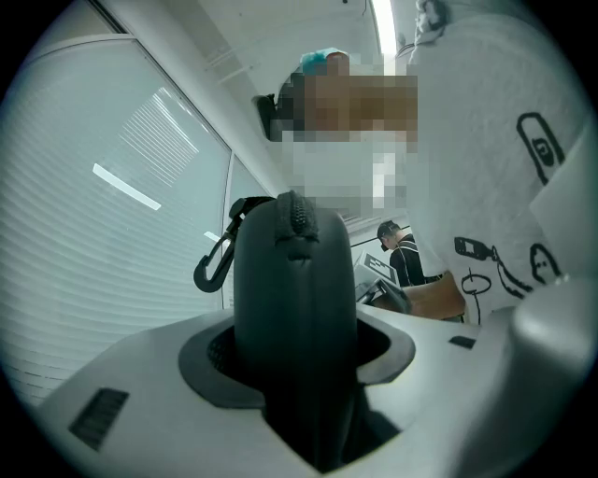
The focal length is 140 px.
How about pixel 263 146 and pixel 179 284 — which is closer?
pixel 179 284

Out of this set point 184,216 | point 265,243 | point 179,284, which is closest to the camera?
point 265,243

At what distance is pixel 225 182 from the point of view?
2.521 feet

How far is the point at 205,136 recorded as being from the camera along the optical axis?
65.5cm

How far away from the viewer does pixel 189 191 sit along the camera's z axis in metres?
0.489

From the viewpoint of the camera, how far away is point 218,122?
0.795 metres

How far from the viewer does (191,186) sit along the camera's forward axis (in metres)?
0.504

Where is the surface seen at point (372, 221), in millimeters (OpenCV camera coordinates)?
(1953, -398, 3503)

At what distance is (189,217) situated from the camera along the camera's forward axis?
1.521ft

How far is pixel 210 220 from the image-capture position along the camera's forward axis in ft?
1.880

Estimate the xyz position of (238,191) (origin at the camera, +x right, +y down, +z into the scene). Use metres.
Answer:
(-0.407, -0.303, 0.886)

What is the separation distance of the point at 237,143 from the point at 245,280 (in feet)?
4.632

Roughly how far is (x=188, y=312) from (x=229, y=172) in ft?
2.722

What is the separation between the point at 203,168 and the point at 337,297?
830 mm

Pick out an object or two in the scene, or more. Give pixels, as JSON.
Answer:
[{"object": "zipper", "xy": [296, 217]}]

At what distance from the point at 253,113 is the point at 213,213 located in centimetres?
172.9

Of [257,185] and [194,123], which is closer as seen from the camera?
[194,123]

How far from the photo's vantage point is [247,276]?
0.205ft
